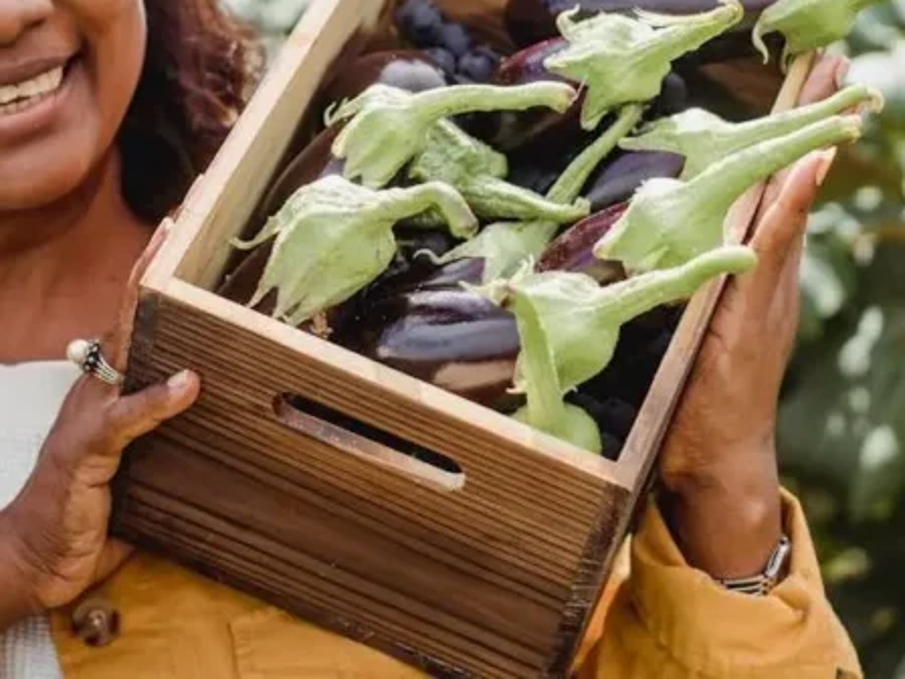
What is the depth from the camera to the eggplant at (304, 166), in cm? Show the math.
Edges: (340, 129), (260, 209)
True span across the line of sight: about 9.8 cm
Span in the image = sqrt((340 - 260)^2 + (209 - 129)^2) = 113 px
Focal length: about 2320 px
Distance from the camera = focal length * true span / span in the image = 2320 * 9.8 / 113 = 201.2 cm
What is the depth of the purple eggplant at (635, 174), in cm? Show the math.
Edges: (587, 199), (680, 156)
True span across the line of sight: about 8.7 cm
Span in the image = sqrt((680 - 587)^2 + (199 - 156)^2) = 102 px
Distance from the camera = focal length * true span / span in the image = 2320 * 8.7 / 102 = 197.9 cm
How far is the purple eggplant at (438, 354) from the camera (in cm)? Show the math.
Edges: (336, 331), (514, 403)
True span across the line of sight: about 15.3 cm
Span in the image = sqrt((514 - 336)^2 + (403 - 331)^2) = 192 px
Distance from the camera = focal length * true span / span in the image = 2320 * 15.3 / 192 = 184.9 cm
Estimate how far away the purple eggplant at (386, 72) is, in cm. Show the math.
Edges: (321, 96), (445, 72)
True span across the line of sight: about 11.6 cm
Span in the image = sqrt((445 - 321)^2 + (96 - 72)^2) = 126 px
Distance from the camera = focal length * true span / span in the image = 2320 * 11.6 / 126 = 213.6 cm
